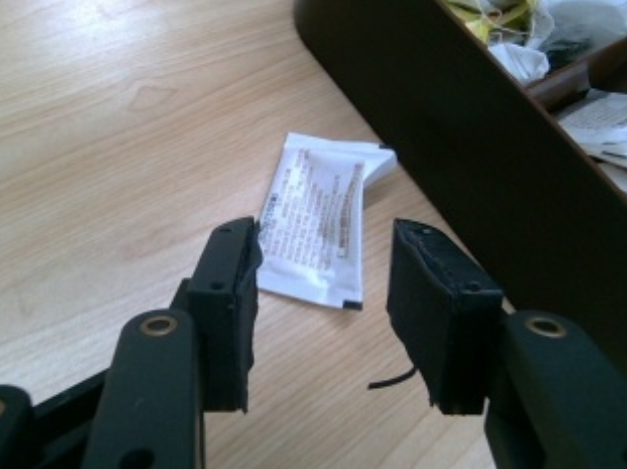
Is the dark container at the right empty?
No, it has packets and other items in it.

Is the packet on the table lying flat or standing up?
It is lying flat on the table.

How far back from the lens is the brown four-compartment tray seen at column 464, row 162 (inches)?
approx. 6.4 inches

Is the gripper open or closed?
It is open.

